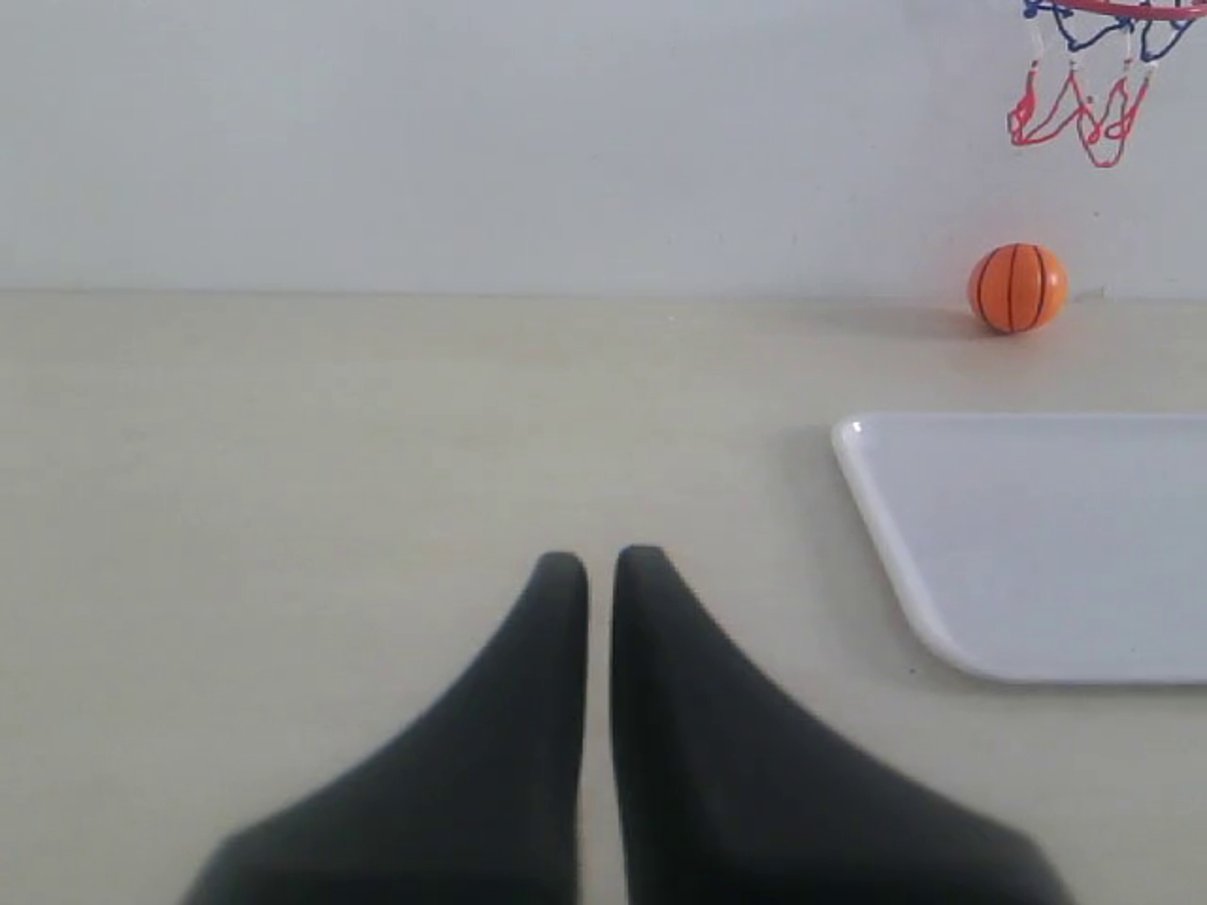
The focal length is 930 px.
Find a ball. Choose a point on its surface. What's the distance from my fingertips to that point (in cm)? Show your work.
Where the fingertips would meet: pixel (612, 658), depth ≈ 12.0 cm
Ball: pixel (1017, 285), depth ≈ 63.2 cm
Forward = object depth − fingertip depth = 63.2 − 12.0 = 51.2 cm
Right of the fingertips ≈ 28.0 cm
Down from the fingertips ≈ -11.6 cm
Straight-line distance = √(forward² + right² + down²) = √(51.2² + 28.0² + (-11.6)²) = 59.5 cm
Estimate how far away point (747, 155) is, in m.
0.647
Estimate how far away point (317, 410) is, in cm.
55.0
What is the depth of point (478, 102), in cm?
62.3
